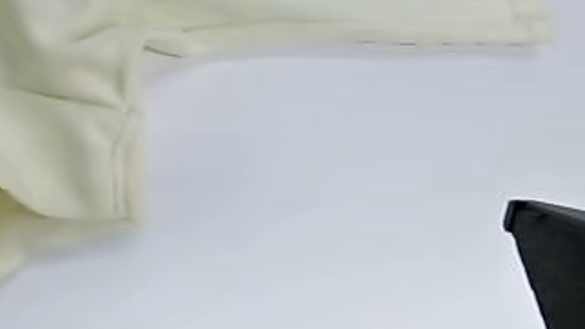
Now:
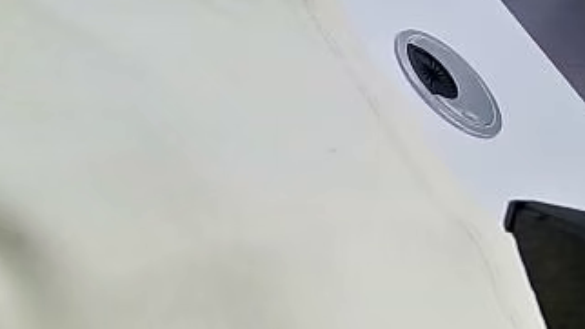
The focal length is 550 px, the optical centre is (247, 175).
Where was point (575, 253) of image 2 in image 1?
on the gripper
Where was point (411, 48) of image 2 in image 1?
out of view
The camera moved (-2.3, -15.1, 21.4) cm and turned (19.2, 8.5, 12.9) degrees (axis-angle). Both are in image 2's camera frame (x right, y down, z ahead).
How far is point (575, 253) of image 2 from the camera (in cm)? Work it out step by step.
In image 1: it moves with the camera, so can't triangulate
Depth ~ 8.0 cm
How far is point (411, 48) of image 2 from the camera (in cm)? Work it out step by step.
In image 1: out of view, so can't triangulate
Depth ~ 25.1 cm
